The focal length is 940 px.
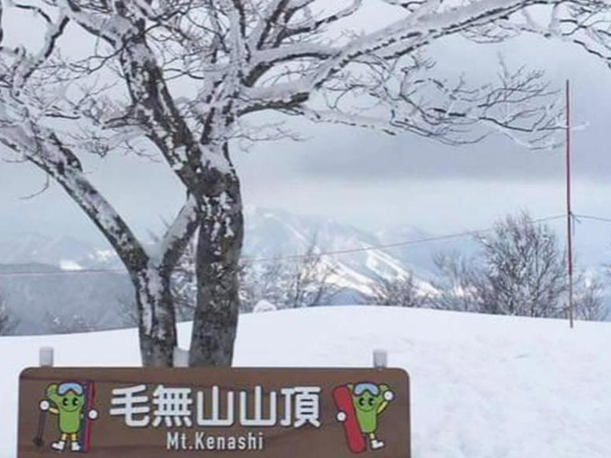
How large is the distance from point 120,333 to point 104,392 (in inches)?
402

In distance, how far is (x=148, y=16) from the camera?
5695 mm

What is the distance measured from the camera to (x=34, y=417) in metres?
4.33

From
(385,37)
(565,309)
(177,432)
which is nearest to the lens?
(177,432)

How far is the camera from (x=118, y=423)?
4.37m

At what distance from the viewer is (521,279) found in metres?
35.5

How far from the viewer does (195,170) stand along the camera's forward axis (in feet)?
20.7

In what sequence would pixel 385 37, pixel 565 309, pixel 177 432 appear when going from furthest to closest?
pixel 565 309 > pixel 385 37 > pixel 177 432

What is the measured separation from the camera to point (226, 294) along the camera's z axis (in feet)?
21.0

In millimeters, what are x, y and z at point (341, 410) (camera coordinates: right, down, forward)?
(160, 852, 4558)

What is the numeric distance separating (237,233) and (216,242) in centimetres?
16

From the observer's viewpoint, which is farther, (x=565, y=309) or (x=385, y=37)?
(x=565, y=309)

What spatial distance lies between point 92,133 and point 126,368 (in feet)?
8.67

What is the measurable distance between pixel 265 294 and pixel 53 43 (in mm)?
28737

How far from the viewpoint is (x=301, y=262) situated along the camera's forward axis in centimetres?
3561

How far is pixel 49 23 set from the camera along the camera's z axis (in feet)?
21.7

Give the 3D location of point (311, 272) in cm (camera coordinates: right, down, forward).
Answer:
(19, 161, 3549)

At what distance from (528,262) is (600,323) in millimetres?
21754

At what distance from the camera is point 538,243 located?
117ft

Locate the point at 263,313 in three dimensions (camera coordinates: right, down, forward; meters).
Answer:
(-0.69, 1.36, 15.33)

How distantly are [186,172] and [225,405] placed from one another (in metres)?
2.24

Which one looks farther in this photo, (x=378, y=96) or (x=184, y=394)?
(x=378, y=96)

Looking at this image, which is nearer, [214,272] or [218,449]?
[218,449]
